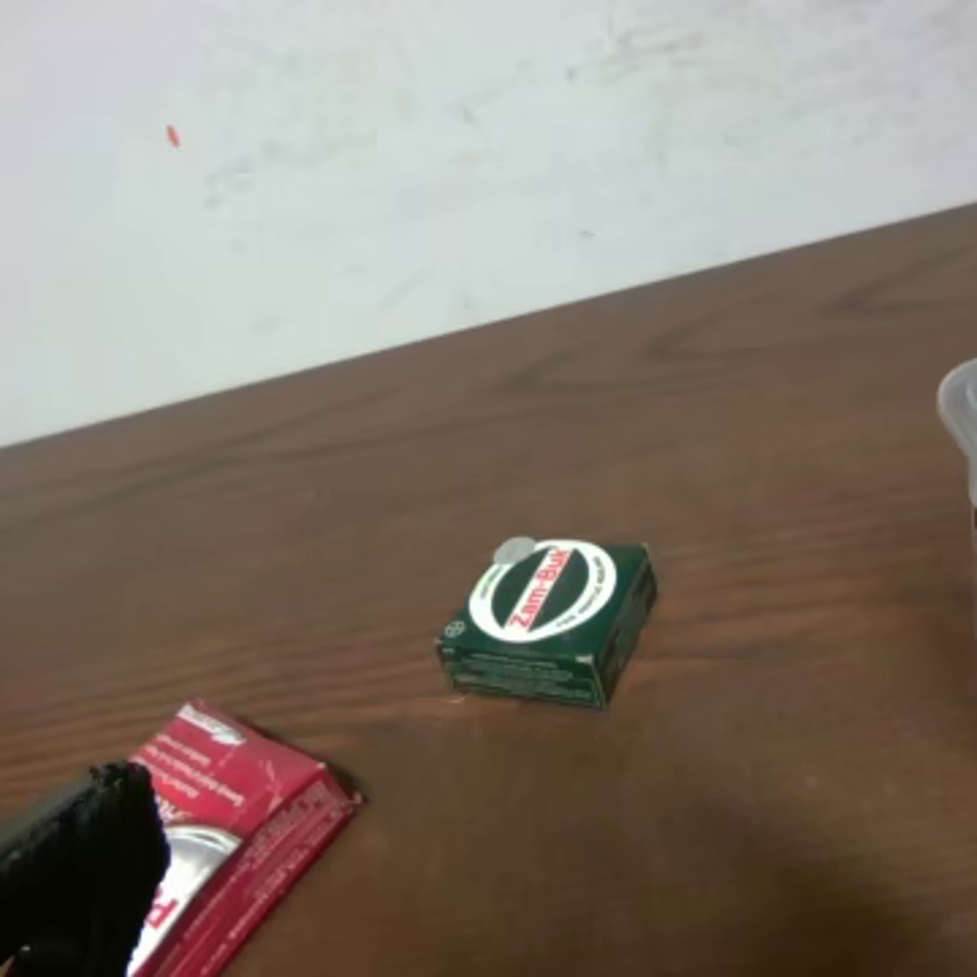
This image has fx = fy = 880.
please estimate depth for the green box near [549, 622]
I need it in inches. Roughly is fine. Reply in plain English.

The camera sees the green box near [549, 622] at a depth of 12 in.

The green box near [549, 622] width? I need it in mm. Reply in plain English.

A gripper closing on the green box near [549, 622] needs an opening of about 66 mm.

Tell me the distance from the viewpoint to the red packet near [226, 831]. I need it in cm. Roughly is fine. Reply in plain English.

In camera coordinates, the red packet near [226, 831] has a depth of 26 cm.

